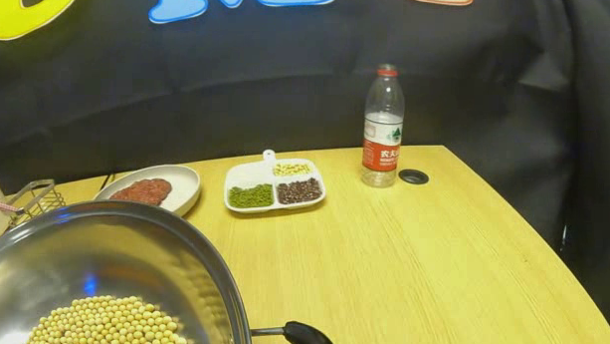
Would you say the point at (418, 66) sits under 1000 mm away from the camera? yes
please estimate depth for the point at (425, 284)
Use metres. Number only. 0.326
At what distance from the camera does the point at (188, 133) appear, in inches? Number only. 25.2
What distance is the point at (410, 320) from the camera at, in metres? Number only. 0.281
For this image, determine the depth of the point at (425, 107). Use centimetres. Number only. 65.3
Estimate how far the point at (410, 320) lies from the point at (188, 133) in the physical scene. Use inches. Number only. 22.4
